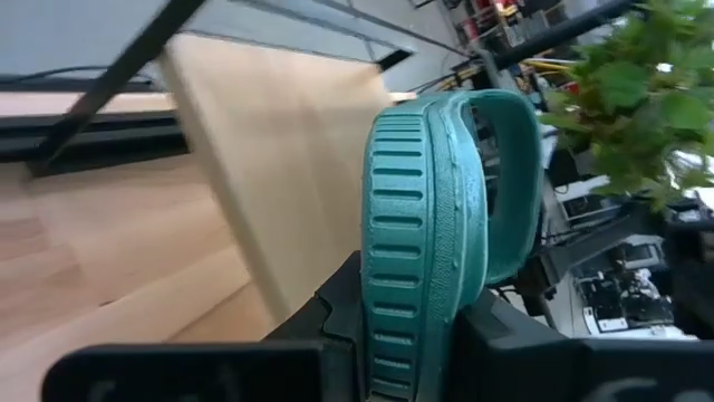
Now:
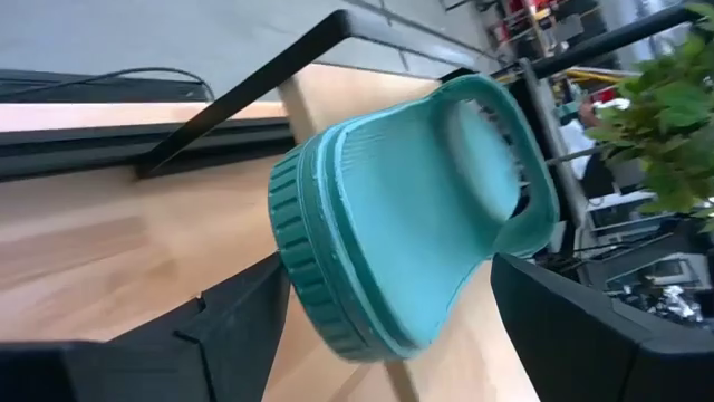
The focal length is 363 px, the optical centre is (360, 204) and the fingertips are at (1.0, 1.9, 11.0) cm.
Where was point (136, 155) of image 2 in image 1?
[20, 151]
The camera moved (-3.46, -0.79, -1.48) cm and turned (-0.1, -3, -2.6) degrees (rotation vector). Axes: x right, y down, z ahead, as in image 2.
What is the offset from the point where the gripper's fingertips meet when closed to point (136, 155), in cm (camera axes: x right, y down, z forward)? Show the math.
Match in image 1: (20, 151)
Lens distortion: small
With the camera's turn undone = (20, 151) rotated by (0.1, 3, 2.6) degrees = (57, 139)
Parallax in x = 57 - 136 = -79 px
Pixels from centre = 57 - 360 = -303 px
Depth = (focal length * move right - pixels from centre * move ahead) / parallax = (363 * (-3.46) - (-303) * (-1.48)) / (-79) = (-1255.98 - 448.44) / (-79) = -1704.42 / (-79) = 21.6 cm
Right of the camera ~ -13.5 cm
Down from the camera ~ -2.9 cm
From the fingertips = (right, down, depth) - fingertips = (-13.5, -2.9, 21.6) - (1.0, 1.9, 11.0) = (-14.5, -4.8, 10.6) cm
Between the fingers? no
